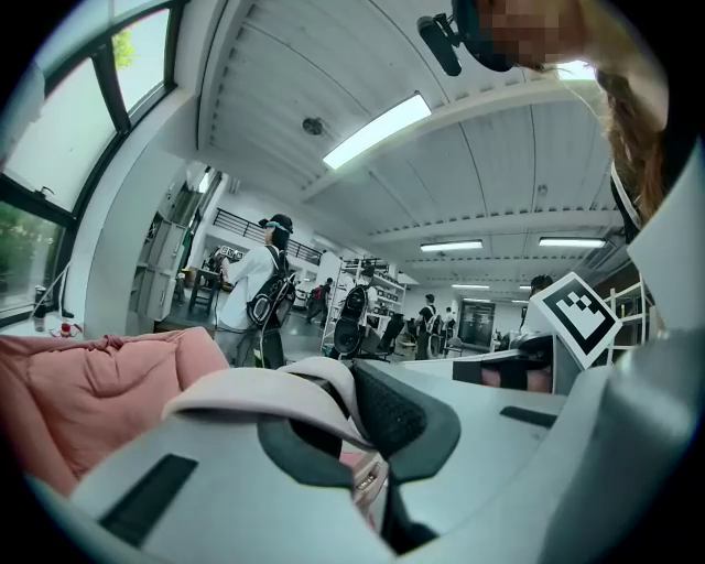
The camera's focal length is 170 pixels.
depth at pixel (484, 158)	1.38 m
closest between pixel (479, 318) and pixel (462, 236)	pixel (462, 236)
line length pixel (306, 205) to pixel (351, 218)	1.03 m
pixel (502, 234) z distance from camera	2.52 m
